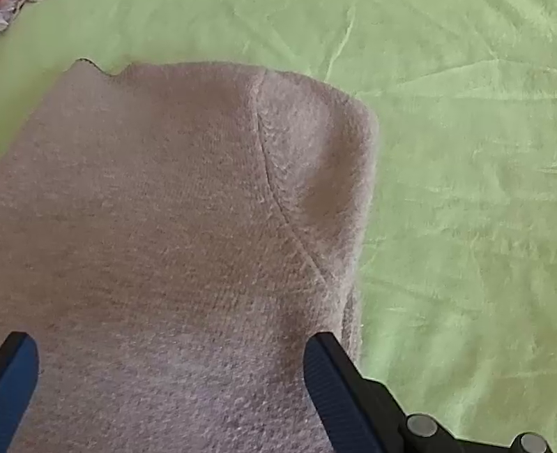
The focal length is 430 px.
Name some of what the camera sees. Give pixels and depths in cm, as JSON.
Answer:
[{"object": "folded beige sweater", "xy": [166, 295], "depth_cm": 15.5}]

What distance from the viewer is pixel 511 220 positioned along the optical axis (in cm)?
23.2

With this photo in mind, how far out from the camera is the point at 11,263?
159mm

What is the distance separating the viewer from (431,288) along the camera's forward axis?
8.25 inches

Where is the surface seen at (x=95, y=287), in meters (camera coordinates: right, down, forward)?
(-0.070, 0.024, 0.153)

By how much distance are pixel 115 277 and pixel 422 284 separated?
0.149 m

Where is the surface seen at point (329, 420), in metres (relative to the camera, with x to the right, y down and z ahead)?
(0.014, 0.046, 0.096)

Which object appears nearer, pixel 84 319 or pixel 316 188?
pixel 84 319

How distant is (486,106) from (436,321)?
17.2cm

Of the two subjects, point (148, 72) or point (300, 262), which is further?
point (148, 72)

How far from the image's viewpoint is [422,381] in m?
0.182

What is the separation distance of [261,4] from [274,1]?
0.012 meters

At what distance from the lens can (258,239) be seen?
0.173 meters

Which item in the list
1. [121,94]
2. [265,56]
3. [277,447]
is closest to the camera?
[277,447]

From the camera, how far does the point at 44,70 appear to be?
0.342m

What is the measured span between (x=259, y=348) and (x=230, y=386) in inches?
0.65

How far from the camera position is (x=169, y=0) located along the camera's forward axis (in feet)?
1.194

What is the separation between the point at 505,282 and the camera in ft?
0.688
